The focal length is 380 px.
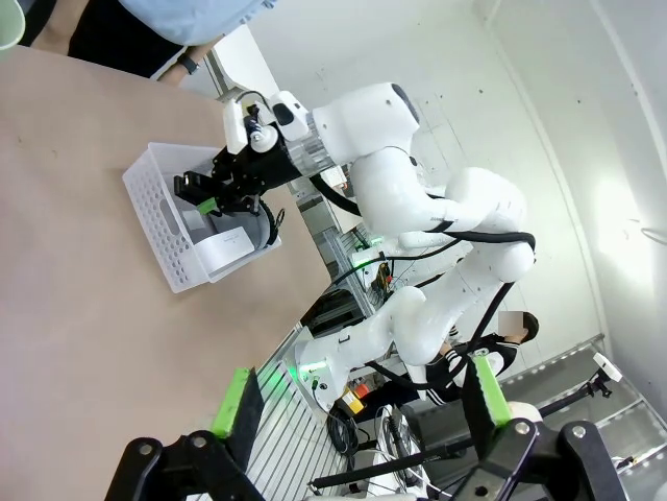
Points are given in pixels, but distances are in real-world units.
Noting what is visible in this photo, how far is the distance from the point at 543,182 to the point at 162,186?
3322 mm

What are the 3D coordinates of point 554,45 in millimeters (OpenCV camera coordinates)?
(1583, -1511, 2086)

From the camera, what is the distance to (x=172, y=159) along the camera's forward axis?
1.824 feet

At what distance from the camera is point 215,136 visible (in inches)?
32.13

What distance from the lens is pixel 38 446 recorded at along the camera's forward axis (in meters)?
0.231

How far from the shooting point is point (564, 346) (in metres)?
3.245

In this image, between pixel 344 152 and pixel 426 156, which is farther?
pixel 426 156

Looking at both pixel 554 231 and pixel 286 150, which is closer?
pixel 286 150

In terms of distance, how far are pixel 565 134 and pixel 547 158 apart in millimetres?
384

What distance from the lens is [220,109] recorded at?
0.897 metres

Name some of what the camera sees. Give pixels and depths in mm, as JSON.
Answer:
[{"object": "basket", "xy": [168, 219], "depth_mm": 475}]

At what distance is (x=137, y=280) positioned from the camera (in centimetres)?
44.9

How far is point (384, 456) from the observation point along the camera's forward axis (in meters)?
1.003

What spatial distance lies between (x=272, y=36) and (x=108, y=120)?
279.0 cm

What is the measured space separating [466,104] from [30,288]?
133.92 inches

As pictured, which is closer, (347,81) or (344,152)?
(344,152)

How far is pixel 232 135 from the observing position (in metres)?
0.444

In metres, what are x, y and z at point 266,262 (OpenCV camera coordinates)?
(-0.149, 0.014, 0.816)
